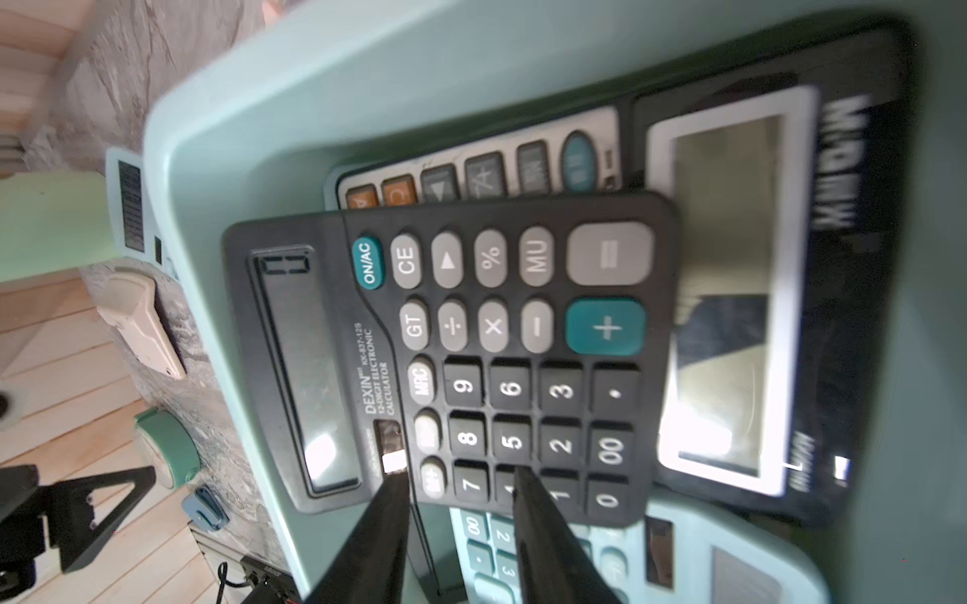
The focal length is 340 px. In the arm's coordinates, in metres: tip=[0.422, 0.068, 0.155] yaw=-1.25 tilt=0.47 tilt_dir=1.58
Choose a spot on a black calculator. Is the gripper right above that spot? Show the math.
Black calculator: at (497, 356)
Spot straight below the gripper: (505, 420)
Gap right in the picture ≈ -0.004 m
Gap up in the picture ≈ 0.023 m
Picture right, in the arm's axes = (cos(yaw), sin(yaw)) = (cos(-1.25), sin(-1.25)) = (0.315, -0.949)
Picture up, in the arm's axes = (-sin(yaw), cos(yaw)) = (0.949, 0.315)
Move = gap right × picture right + gap up × picture up = -0.004 × (0.315, -0.949) + 0.023 × (0.949, 0.315) = (0.021, 0.011) m
Target = tip + move = (0.422, 0.068) + (0.021, 0.011) = (0.443, 0.079) m
Length of the move = √(0.021² + 0.011²) = 0.024 m
Lined up (within 0.02 m)? 0.024 ≥ 0.02, so no
